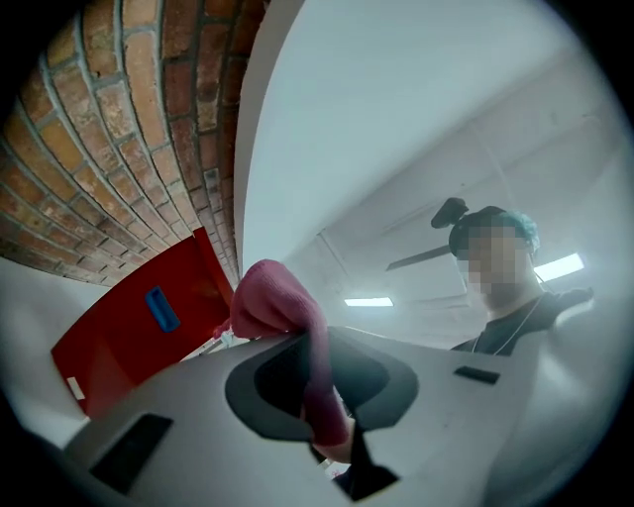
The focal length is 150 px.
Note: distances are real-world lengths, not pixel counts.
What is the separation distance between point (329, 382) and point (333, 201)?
3.737ft

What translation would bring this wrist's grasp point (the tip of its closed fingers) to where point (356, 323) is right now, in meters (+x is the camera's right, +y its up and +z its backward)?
(1.099, -1.833, -3.663)

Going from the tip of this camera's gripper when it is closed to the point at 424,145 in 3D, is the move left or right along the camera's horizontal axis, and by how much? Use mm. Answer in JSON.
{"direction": "right", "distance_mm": 850}

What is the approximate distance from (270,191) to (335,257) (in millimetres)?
2209

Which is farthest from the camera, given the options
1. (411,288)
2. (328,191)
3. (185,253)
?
(411,288)

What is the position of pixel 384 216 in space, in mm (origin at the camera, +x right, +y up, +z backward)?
(957, 527, -1913)

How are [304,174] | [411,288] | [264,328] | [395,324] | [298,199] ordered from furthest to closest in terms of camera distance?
[395,324] → [411,288] → [298,199] → [304,174] → [264,328]

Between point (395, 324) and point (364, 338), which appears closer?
point (364, 338)

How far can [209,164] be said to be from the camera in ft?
1.12

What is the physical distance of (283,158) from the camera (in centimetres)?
32.8

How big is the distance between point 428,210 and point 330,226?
1.62 meters

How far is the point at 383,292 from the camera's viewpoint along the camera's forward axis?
2.20m

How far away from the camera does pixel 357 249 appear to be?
2.63 meters

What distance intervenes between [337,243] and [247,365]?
2868 millimetres

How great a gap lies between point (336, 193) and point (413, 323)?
2.85 metres

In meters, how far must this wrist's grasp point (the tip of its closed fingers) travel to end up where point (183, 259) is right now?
0.28

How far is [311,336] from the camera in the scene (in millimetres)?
95

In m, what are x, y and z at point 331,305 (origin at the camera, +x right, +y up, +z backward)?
(0.457, -1.481, -4.153)

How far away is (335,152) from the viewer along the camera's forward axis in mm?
436

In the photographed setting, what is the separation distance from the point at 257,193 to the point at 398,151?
89.9 centimetres

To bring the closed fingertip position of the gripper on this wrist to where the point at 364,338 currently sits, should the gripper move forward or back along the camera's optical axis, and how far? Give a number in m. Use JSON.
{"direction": "back", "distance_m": 0.030}

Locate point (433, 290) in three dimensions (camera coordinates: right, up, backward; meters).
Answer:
(1.447, -0.447, -1.523)

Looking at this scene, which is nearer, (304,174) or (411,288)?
(304,174)

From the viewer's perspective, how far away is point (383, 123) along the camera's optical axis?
1.249 feet

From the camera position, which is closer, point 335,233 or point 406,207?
point 406,207

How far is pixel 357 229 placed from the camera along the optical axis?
2.39 m

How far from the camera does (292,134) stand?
0.866 ft
